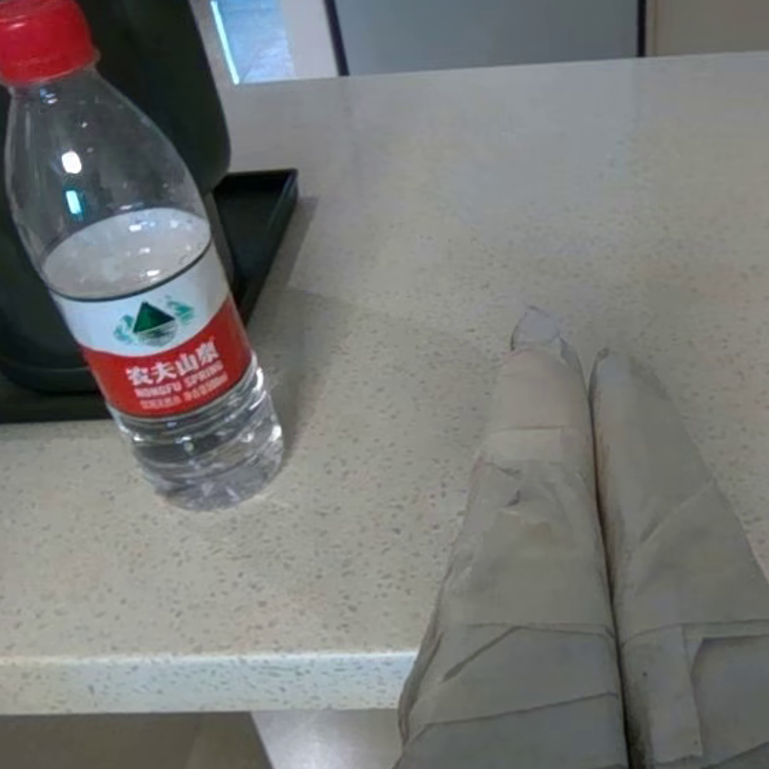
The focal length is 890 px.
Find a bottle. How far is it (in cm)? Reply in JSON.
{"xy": [98, 183], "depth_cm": 29.1}
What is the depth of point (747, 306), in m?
0.463
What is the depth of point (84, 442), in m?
0.431
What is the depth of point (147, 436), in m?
0.355
